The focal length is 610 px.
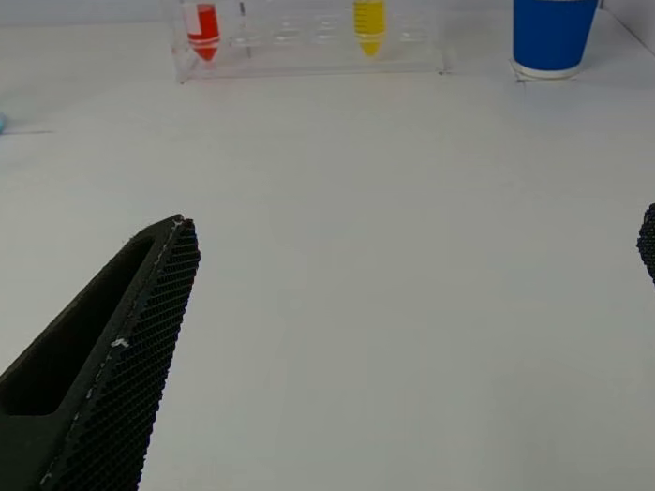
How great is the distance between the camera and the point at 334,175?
413 mm

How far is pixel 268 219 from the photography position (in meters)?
0.378

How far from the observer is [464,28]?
622 millimetres

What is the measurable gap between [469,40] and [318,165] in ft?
0.871

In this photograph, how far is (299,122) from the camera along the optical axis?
477 millimetres

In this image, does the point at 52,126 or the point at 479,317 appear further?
the point at 52,126

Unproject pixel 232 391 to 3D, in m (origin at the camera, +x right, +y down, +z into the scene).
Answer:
(-0.042, 0.065, 0.275)

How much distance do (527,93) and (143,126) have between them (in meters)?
0.310

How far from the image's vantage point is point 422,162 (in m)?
0.419

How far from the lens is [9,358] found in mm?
302

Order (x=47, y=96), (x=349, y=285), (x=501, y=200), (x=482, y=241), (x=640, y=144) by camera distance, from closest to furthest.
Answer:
(x=349, y=285)
(x=482, y=241)
(x=501, y=200)
(x=640, y=144)
(x=47, y=96)

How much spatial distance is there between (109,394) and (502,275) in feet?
0.875

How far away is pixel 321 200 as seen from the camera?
0.389 metres

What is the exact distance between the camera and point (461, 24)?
0.633 meters

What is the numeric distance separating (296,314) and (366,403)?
6.6cm

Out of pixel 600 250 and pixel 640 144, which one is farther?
pixel 640 144

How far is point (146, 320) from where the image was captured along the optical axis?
0.100 meters

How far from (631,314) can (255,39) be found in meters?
0.393

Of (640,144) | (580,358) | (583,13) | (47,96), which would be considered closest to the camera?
(580,358)

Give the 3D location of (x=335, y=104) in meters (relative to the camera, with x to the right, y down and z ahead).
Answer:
(0.008, -0.115, 0.500)

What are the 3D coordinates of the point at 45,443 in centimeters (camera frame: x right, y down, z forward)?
(-3.4, 2.4, 7.5)

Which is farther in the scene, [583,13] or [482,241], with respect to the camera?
[583,13]

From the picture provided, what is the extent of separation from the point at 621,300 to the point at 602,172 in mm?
125
